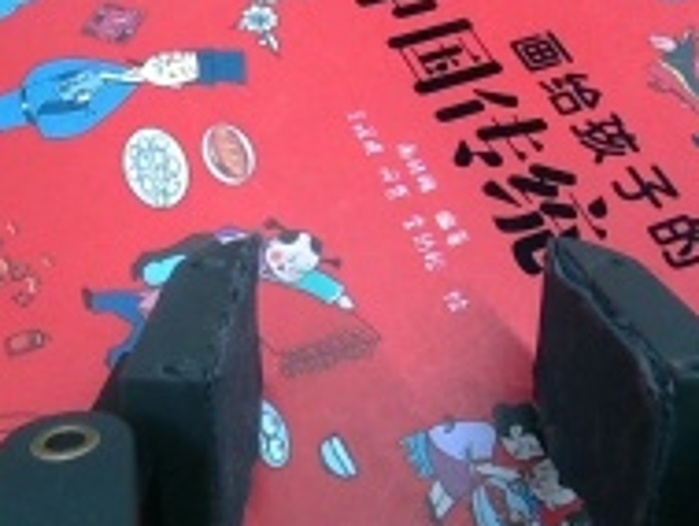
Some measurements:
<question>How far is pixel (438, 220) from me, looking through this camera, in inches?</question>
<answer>5.0</answer>
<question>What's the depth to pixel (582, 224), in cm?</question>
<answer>11.9</answer>
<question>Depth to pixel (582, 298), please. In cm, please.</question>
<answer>8.2</answer>
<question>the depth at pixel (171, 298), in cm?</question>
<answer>8.0</answer>
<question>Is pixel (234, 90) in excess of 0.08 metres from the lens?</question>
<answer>yep</answer>
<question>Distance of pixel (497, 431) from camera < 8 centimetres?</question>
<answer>nope</answer>
